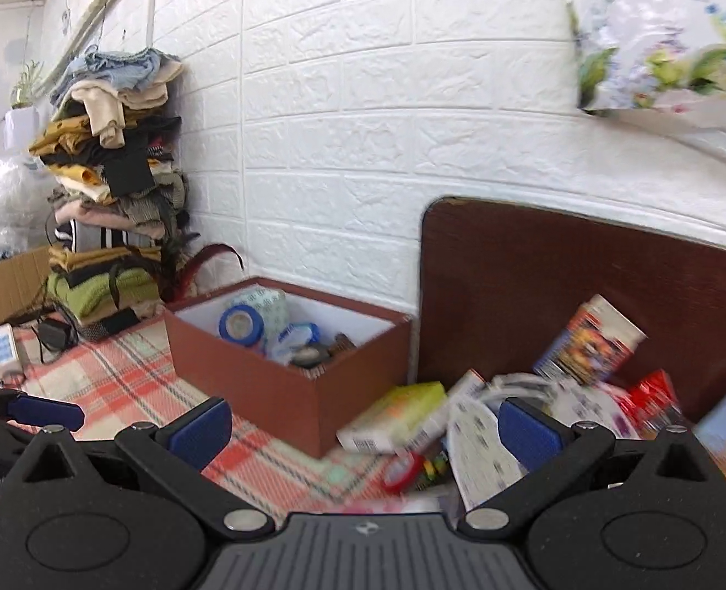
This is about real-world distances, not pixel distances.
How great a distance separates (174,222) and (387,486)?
57.2 centimetres

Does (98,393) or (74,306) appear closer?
(98,393)

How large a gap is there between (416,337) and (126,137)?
0.58 meters

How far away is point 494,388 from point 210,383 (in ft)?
1.11

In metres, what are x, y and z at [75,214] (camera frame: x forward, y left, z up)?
(0.585, 0.503, 0.143)

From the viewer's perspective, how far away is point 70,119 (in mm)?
530

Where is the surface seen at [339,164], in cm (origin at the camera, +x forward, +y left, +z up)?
(50.0, 2.9, 16.4)

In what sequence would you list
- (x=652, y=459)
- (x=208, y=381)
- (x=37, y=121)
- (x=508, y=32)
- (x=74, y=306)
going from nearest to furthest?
(x=652, y=459) < (x=508, y=32) < (x=208, y=381) < (x=74, y=306) < (x=37, y=121)

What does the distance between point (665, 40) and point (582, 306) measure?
25.3 cm

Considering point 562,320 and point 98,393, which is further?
point 98,393

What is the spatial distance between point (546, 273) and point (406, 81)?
255mm

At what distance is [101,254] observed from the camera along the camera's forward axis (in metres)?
0.63

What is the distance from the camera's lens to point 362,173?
0.48 meters

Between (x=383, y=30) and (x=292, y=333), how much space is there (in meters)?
0.40

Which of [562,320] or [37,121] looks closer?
[562,320]

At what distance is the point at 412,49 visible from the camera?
395 millimetres

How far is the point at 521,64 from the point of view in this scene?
33.5 cm

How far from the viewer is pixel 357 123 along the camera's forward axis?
1.528ft

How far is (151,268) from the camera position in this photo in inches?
24.78

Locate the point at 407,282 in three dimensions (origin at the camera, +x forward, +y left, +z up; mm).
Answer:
(493, -54, 15)

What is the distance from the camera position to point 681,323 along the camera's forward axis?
0.29 m

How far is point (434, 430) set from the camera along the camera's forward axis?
363 mm

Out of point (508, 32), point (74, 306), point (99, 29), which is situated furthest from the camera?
point (99, 29)
